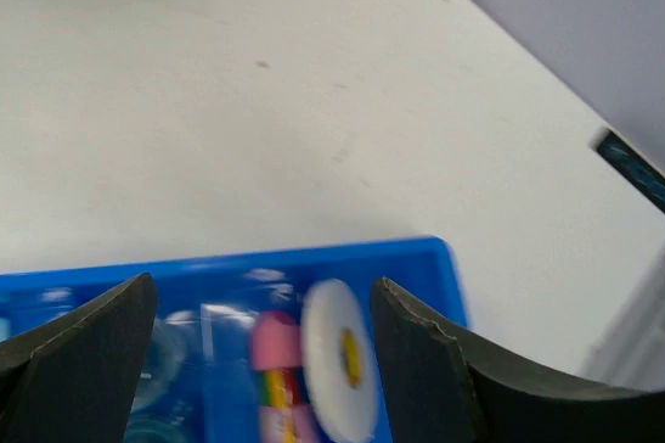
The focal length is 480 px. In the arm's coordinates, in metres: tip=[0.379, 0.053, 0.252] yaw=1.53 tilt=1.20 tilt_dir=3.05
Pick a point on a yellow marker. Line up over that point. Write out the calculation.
Yellow marker: pixel (280, 396)
Spot straight below the gripper: (236, 345)
Gap right in the image: about 0.030 m
Gap up in the image: about -0.035 m
Image right, in the arm's axes = (cos(yaw), sin(yaw)) = (cos(1.53), sin(1.53)) = (0.041, 0.999)
Image up, in the arm's axes = (-sin(yaw), cos(yaw)) = (-0.999, 0.041)
Move = gap right * image right + gap up * image up = 0.030 * (0.041, 0.999) + (-0.035) * (-0.999, 0.041) = (0.036, 0.029) m
Target = tip + move = (0.379, 0.053) + (0.036, 0.029) = (0.415, 0.082) m
Distance to move = sqrt(0.036^2 + 0.029^2) = 0.046 m
Lined up already (within 0.02 m)? 0.046 >= 0.02, so no
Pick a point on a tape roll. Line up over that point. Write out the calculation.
Tape roll: pixel (339, 371)
Spot straight below the gripper: (236, 345)
Gap right in the image: about 0.063 m
Gap up in the image: about -0.019 m
Image right, in the arm's axes = (cos(yaw), sin(yaw)) = (cos(1.53), sin(1.53)) = (0.041, 0.999)
Image up, in the arm's axes = (-sin(yaw), cos(yaw)) = (-0.999, 0.041)
Move = gap right * image right + gap up * image up = 0.063 * (0.041, 0.999) + (-0.019) * (-0.999, 0.041) = (0.022, 0.062) m
Target = tip + move = (0.379, 0.053) + (0.022, 0.062) = (0.401, 0.115) m
Distance to move = sqrt(0.022^2 + 0.062^2) = 0.066 m
Lined up already (within 0.02 m)? 0.066 >= 0.02, so no
